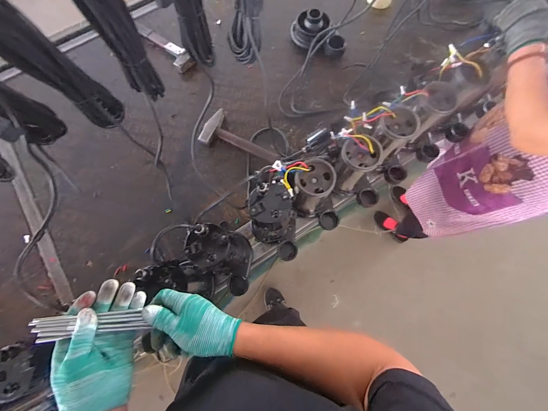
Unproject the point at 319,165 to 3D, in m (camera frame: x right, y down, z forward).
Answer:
(0.107, -0.094, 0.578)

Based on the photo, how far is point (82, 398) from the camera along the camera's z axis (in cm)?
29.4

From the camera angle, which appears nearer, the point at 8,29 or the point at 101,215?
the point at 8,29

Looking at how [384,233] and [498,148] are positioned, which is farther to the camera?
[384,233]

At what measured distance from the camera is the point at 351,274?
151.7 cm

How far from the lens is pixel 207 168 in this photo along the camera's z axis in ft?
2.42

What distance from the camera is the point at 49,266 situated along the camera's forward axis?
661 millimetres

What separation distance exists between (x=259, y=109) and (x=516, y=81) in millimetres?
635

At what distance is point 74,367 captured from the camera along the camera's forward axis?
30.1 centimetres

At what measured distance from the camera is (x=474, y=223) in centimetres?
82.1

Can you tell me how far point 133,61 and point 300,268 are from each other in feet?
4.26

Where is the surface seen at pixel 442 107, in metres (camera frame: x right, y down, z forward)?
(0.428, -0.251, 0.627)

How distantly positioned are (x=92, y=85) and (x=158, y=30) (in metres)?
0.70

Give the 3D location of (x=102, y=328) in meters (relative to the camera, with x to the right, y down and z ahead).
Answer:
(-0.240, 0.172, 0.344)

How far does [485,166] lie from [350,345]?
671mm

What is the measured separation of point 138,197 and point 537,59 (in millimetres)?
1030

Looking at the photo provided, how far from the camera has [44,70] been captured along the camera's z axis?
33.4 cm

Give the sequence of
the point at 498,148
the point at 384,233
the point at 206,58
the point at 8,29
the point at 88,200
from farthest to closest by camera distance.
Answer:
the point at 384,233 > the point at 88,200 > the point at 498,148 > the point at 206,58 > the point at 8,29

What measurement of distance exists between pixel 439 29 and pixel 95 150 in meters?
1.22

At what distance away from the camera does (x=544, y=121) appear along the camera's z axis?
0.48 metres

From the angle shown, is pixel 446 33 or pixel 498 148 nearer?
pixel 498 148

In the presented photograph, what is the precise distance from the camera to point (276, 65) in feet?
2.88

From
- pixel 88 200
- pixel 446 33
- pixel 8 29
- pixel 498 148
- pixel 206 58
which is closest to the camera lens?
pixel 8 29
